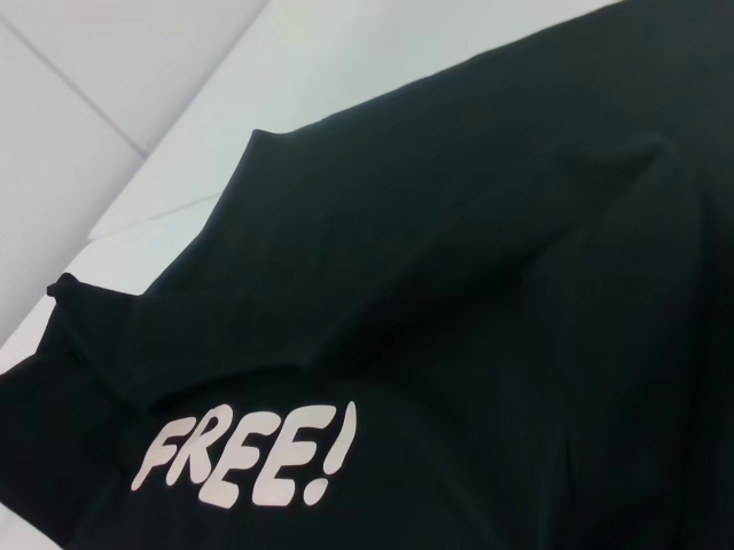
The point at (157, 60) lies at roughly 103.9 cm from the camera.
A straight line from the point at (10, 49) to the point at (142, 185) would be 23.7 cm long.
In the real scene, the point at (157, 60) and the point at (53, 212) are separated by 28.4 cm, point to point.
The estimated distance from the point at (104, 87) to the point at (130, 87) is 3.8 cm.
The camera is separated from the point at (130, 87) by 100.5 cm.
Along the camera's viewing axis, the point at (28, 238) is 89.5 cm out.
Relative to the camera, the point at (10, 49) sits at a depth of 89.2 cm.
